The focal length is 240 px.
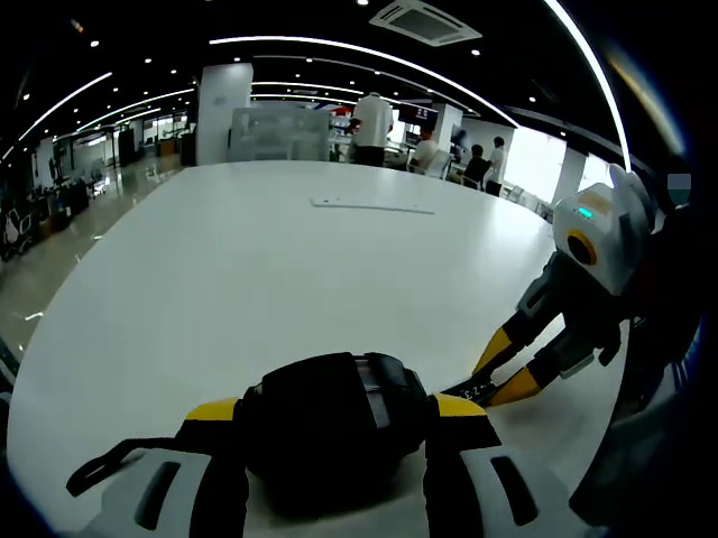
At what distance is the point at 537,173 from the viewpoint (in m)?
4.08

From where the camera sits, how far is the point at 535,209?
12.796 feet

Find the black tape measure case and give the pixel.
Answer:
(333, 430)

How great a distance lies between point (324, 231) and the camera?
0.38m

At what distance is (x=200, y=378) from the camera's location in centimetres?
14.9

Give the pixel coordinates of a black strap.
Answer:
(95, 469)

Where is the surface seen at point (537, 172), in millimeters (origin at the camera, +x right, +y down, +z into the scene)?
(4742, -2742, 4073)

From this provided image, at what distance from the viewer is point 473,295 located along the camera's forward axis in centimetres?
28.4

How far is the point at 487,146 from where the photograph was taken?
5.25 m

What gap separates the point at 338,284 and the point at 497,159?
469.9 centimetres

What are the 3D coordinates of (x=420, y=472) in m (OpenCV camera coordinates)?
(0.048, 0.127, 0.115)

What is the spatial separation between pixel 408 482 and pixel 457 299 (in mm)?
217

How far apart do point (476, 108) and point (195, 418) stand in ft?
25.77

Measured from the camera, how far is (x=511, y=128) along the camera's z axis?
14.717ft

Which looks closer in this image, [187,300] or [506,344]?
[506,344]

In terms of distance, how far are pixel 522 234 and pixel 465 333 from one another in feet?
1.88

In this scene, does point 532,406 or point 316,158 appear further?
point 316,158

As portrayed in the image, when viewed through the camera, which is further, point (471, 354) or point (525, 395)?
point (471, 354)

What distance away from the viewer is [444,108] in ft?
16.72
